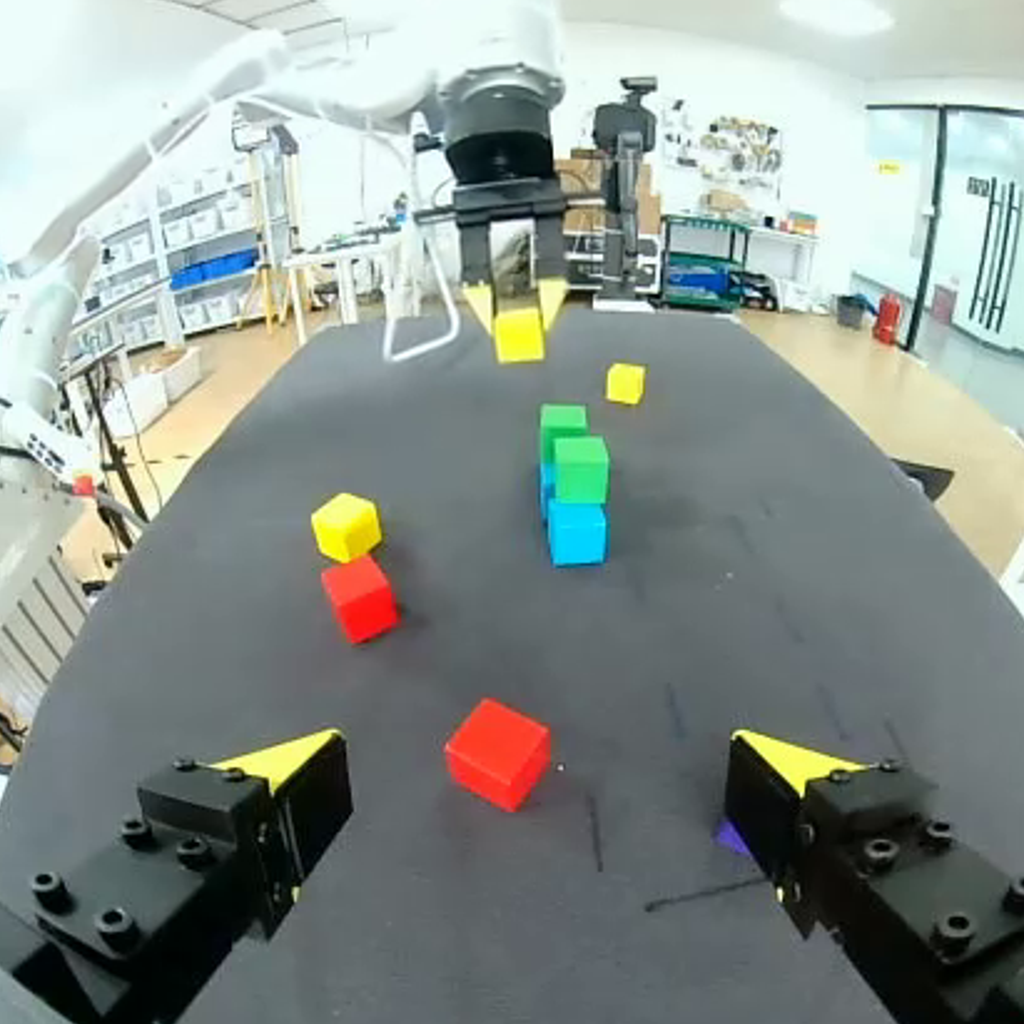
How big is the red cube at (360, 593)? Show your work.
Real span ≈ 4.1 cm
Opposite edges: (347, 563), (377, 634)
Span in pixels = √((377 − 347)² + (634 − 563)²) = 77 px
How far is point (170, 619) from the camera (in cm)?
27.0
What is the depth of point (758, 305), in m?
3.921
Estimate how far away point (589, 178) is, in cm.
334.1
